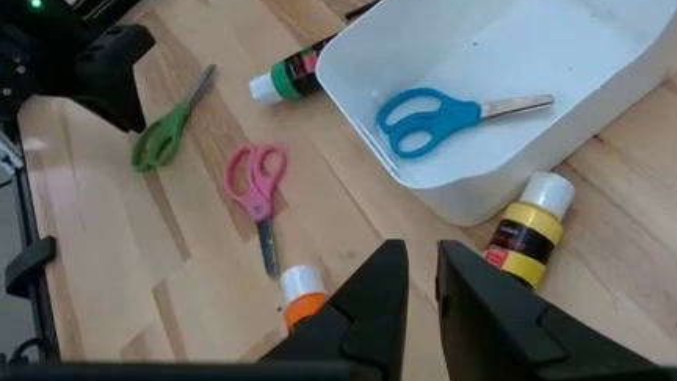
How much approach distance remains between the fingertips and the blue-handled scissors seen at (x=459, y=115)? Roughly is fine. Around 25 centimeters to go.
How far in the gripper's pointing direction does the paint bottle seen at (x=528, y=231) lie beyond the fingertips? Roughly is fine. Approx. 15 centimeters.
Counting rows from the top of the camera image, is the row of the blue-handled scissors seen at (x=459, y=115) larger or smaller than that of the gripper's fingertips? The row number is smaller for the blue-handled scissors seen at (x=459, y=115).
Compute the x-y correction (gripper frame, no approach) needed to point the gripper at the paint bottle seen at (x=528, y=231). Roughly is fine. Aligning the claw with the paint bottle seen at (x=528, y=231) in the end effector's frame takes 7 centimeters to the right and 7 centimeters down.
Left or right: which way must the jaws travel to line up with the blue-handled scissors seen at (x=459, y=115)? Easy: right.
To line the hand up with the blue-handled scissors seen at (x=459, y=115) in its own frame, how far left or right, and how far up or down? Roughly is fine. Shift 5 centimeters to the right and 3 centimeters down.
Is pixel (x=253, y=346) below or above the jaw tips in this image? Pixel (x=253, y=346) appears below the jaw tips in the image.
